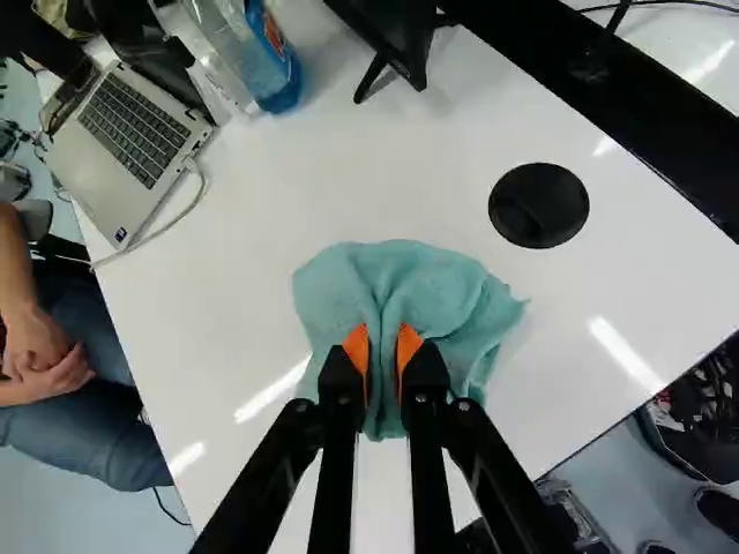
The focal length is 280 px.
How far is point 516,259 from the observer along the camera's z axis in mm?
262

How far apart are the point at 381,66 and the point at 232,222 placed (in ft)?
0.84

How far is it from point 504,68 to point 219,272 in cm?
40.5

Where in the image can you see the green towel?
(422, 277)

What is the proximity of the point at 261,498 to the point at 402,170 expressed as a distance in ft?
0.99

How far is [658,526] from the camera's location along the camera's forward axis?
754 millimetres

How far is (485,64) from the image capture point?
0.31 m

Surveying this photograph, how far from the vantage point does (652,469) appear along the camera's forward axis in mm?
781

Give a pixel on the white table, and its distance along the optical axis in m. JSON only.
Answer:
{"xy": [277, 186], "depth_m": 0.343}

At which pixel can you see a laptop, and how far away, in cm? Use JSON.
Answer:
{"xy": [124, 143], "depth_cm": 41.1}

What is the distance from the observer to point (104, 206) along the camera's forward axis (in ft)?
1.31

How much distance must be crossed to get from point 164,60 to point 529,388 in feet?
1.82

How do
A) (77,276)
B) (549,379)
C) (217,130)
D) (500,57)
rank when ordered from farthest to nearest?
(77,276) → (217,130) → (500,57) → (549,379)

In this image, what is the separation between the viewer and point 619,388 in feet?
0.74

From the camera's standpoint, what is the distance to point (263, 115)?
37.0cm

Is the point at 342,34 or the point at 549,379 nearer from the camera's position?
the point at 549,379

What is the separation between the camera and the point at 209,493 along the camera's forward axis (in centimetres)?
29.0

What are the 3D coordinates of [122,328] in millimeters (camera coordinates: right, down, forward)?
(-344, 55, 361)

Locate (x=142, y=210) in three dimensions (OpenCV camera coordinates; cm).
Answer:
(-33.1, -10.7, 37.7)

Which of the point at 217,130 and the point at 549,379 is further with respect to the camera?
the point at 217,130
